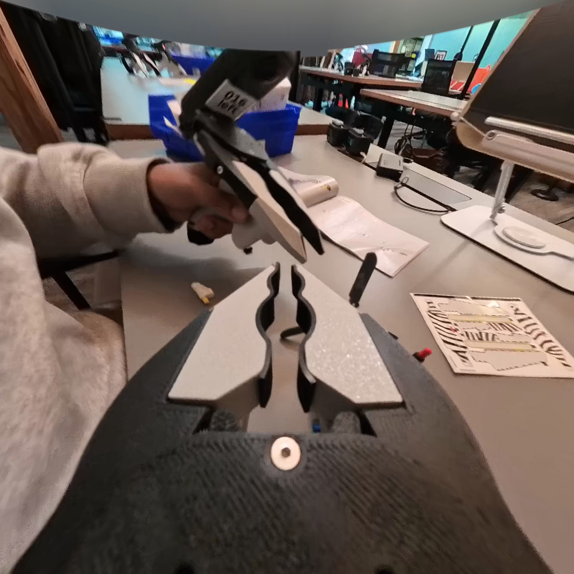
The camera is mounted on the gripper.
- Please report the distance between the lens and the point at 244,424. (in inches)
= 6.7
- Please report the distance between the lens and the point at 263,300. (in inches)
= 4.0
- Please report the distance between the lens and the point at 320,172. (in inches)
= 22.5
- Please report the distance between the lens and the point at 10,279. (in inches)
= 6.6
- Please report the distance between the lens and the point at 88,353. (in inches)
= 8.0
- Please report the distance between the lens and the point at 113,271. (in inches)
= 39.8
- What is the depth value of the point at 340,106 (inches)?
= 121.5
